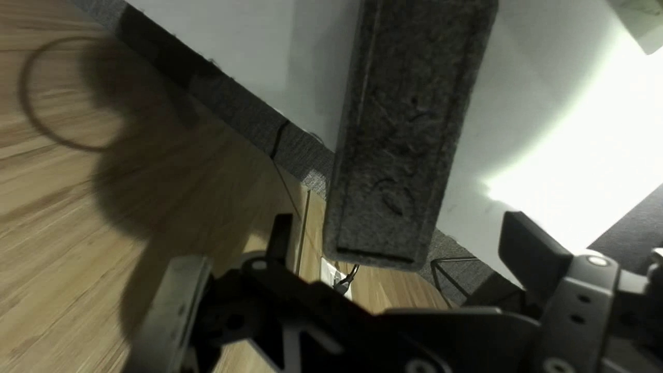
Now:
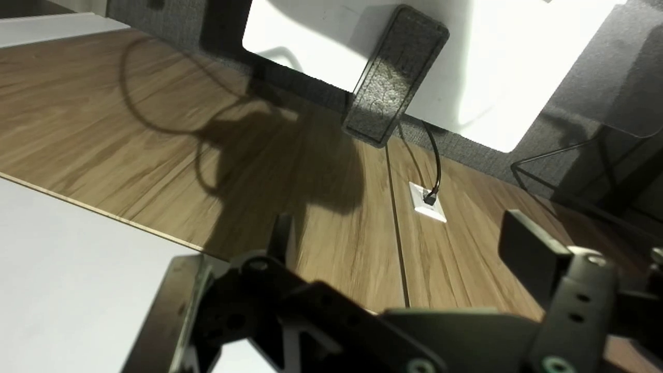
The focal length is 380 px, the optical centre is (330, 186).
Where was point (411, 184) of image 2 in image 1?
[324, 261]
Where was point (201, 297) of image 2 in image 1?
on the gripper
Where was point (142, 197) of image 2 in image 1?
out of view
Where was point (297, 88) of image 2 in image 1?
[222, 112]
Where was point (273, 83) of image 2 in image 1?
[195, 97]
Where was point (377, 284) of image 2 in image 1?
out of view
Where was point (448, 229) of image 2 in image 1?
hidden
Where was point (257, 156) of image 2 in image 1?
[125, 176]
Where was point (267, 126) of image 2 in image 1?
[162, 142]
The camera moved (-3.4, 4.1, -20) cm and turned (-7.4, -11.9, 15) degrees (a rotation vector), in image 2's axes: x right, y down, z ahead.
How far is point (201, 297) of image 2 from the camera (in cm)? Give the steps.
In image 1: it moves with the camera, so can't triangulate
Depth ≈ 9.9 cm
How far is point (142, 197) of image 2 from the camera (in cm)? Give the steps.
In image 1: out of view, so can't triangulate
Depth ≈ 59.5 cm
